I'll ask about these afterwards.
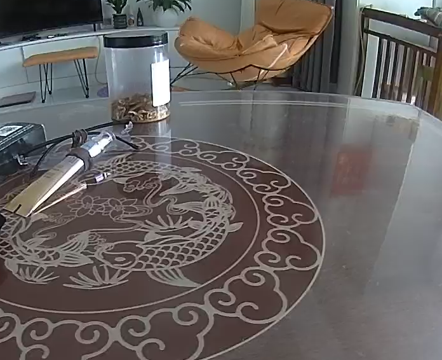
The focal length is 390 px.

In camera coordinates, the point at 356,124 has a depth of 592 mm.
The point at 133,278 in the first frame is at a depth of 245 mm.
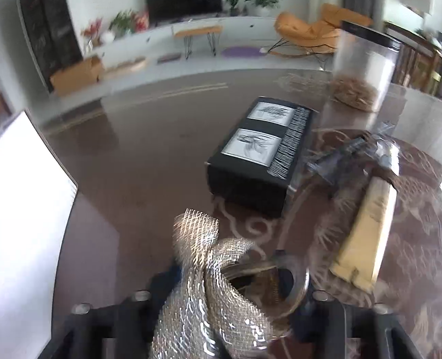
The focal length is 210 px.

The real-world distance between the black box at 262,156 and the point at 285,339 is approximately 101 mm.
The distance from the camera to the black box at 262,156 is 117 mm.
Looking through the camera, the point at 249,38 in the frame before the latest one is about 2255 mm away.
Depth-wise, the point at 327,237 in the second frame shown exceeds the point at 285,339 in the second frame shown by 35 mm.
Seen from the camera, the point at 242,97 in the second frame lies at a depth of 237 mm.
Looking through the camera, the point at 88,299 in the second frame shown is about 100 mm away.
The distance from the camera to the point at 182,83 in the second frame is 285 mm.
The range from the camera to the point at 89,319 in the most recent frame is 56 mm.
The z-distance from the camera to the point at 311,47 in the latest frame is 1376 mm.
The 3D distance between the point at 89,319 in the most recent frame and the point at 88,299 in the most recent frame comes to 61 mm.
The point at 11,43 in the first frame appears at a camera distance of 2550 mm.
